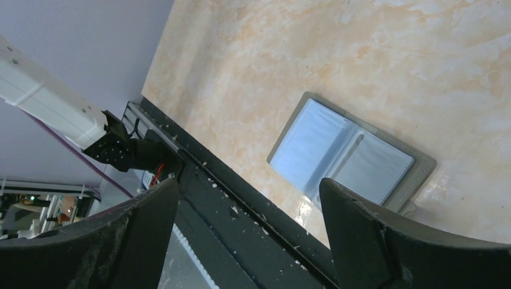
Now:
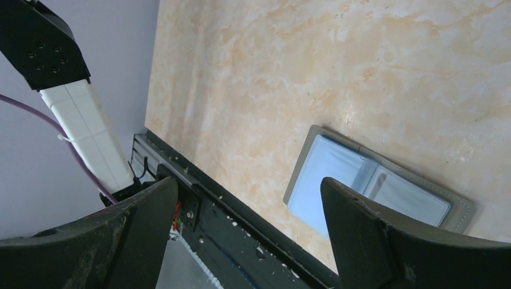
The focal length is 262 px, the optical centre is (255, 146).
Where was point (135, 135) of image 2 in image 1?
[129, 103]
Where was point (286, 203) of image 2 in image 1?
[269, 163]
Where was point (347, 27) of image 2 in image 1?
[351, 12]
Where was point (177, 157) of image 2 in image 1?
[168, 125]
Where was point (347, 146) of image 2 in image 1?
[334, 111]
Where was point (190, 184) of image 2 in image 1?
[177, 149]
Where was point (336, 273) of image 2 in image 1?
[304, 227]
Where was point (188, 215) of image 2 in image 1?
[170, 176]
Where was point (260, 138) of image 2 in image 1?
[254, 105]
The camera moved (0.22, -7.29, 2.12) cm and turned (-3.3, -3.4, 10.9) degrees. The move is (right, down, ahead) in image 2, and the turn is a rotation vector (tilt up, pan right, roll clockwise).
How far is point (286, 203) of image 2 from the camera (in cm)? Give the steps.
Match in image 1: (269, 163)
Lens distortion: small
With the camera's turn undone = (269, 163) rotated by (3.3, 3.4, -10.9) degrees = (286, 144)
Shift in y = 144 - 203 = -59 px
Pixels from centre = 144 - 146 = -2 px
Depth = (focal length × move down - pixels from centre × move ahead) / shift = (262 × (-7.29) - (-2) × 2.12) / (-59) = (-1909.98 - (-4.24)) / (-59) = -1905.74 / (-59) = 32.3 cm
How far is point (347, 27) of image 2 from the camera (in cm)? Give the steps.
Match in image 1: (351, 12)
Lens distortion: small
With the camera's turn undone = (351, 12) rotated by (3.3, 3.4, -10.9) degrees = (342, -29)
Shift in y = -29 - 27 = -56 px
Pixels from centre = -29 - 146 = -175 px
Depth = (focal length × move down - pixels from centre × move ahead) / shift = (262 × (-7.29) - (-175) × 2.12) / (-56) = (-1909.98 - (-371)) / (-56) = -1538.98 / (-56) = 27.5 cm
